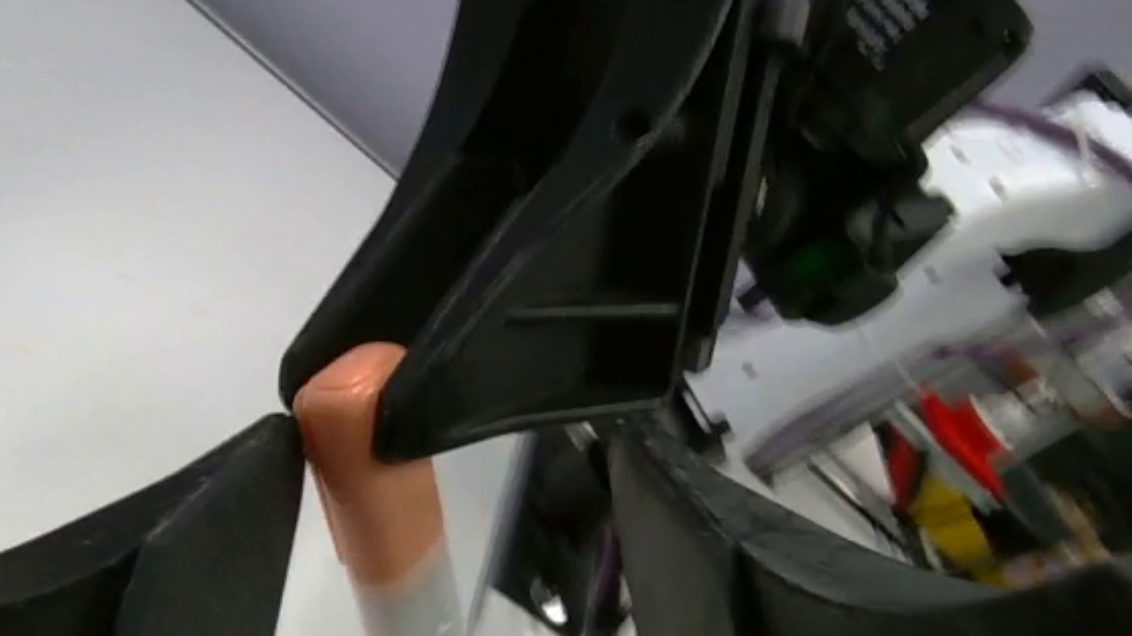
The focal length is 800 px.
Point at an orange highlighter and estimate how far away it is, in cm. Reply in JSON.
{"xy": [381, 506], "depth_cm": 14.7}
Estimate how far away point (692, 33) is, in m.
0.163
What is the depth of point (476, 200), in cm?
18.0
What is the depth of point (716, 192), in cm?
18.9
